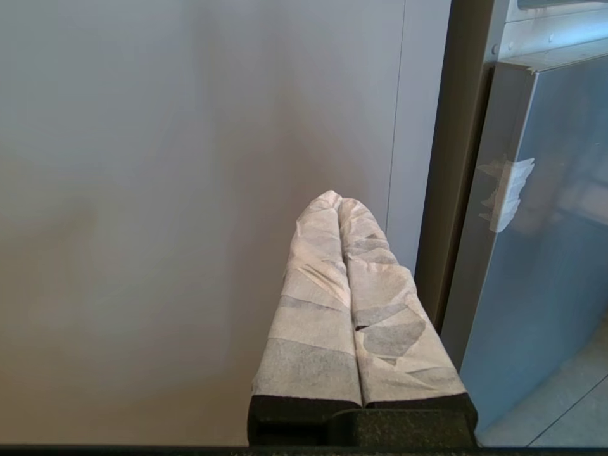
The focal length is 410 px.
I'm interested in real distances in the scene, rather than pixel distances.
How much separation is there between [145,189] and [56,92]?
0.308ft

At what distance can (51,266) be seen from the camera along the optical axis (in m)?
0.323

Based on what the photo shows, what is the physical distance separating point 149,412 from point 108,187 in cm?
27.4

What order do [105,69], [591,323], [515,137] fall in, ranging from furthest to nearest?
[591,323]
[515,137]
[105,69]

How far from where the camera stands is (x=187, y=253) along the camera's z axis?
0.388m

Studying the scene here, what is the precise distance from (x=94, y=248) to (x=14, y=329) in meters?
0.090

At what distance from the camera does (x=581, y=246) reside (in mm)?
710

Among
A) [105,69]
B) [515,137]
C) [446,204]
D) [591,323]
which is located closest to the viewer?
[105,69]

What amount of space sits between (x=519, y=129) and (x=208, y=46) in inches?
13.44

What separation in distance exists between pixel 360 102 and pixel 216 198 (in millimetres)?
177

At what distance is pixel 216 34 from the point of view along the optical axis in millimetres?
314

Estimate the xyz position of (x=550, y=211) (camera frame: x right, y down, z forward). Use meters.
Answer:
(0.345, -0.023, 0.576)

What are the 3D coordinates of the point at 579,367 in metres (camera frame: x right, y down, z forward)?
(0.707, 0.359, 1.047)

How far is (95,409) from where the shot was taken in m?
0.411

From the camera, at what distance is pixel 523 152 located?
0.469 metres

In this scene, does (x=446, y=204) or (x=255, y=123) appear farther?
(x=446, y=204)

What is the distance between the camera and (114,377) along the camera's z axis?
1.334 feet

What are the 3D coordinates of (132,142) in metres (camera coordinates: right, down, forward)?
(-0.132, -0.066, 0.315)

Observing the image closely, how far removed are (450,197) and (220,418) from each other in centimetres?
42.6

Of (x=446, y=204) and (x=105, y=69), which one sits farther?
(x=446, y=204)

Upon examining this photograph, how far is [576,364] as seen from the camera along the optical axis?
1.055m

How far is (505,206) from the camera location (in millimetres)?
502

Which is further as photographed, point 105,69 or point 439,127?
point 439,127
